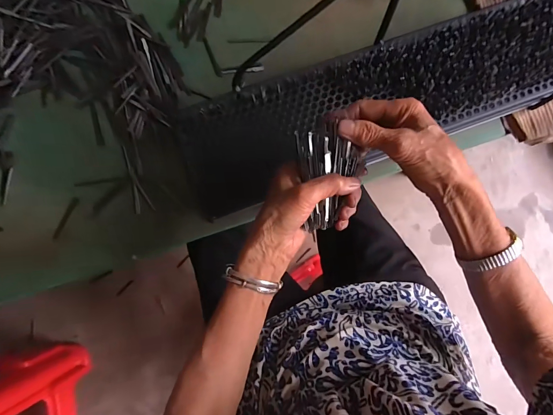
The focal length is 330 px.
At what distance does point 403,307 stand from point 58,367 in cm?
98.5

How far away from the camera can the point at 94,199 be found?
1.642 feet

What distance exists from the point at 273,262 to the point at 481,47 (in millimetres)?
397

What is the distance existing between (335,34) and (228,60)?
174 mm

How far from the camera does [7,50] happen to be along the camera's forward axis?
0.516m

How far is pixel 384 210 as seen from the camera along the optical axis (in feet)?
4.001

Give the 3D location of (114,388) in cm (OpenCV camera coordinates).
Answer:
(-49.7, 56.6, 103.9)

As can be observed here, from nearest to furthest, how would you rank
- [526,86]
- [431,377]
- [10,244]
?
1. [431,377]
2. [526,86]
3. [10,244]

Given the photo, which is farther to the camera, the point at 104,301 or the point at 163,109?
the point at 104,301

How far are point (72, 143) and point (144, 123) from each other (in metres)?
0.105

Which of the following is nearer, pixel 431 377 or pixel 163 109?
pixel 431 377

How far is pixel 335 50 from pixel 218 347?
1.538 feet

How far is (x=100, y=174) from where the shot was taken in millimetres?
508

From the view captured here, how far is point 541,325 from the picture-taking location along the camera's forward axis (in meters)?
0.311

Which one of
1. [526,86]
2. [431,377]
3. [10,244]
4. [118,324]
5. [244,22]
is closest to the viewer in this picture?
[431,377]

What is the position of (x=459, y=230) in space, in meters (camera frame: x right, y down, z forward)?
(0.192, 0.025, 0.320)

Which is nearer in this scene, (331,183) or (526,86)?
(331,183)

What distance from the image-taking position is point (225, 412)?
32.6cm

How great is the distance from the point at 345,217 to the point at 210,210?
0.194 m

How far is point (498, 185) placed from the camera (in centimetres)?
108.7

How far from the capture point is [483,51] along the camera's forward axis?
0.422 metres

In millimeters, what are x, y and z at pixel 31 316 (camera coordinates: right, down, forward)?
(-728, 332, 1047)

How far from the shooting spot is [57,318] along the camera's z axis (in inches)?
41.47
